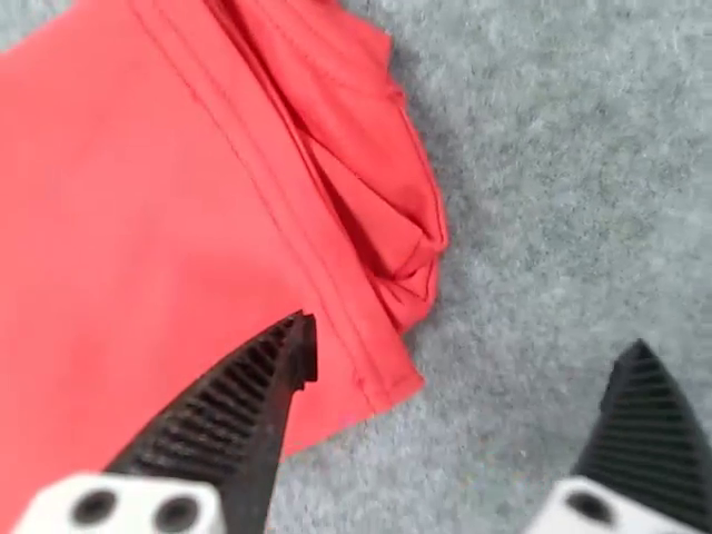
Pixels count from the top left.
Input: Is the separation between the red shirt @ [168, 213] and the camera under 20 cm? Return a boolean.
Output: true
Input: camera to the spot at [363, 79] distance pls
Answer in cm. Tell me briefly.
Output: Maybe 15.2 cm.
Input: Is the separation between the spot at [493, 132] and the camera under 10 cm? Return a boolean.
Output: false
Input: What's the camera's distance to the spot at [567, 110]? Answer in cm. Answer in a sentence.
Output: It's about 16.4 cm away.
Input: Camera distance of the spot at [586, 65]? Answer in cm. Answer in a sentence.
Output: It's 16.2 cm away.
